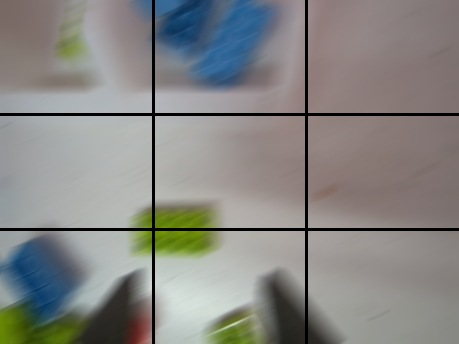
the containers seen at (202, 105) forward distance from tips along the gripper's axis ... 9.0cm
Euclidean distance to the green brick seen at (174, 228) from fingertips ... 9.2cm
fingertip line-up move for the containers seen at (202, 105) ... right by 0.5cm, up by 4.8cm
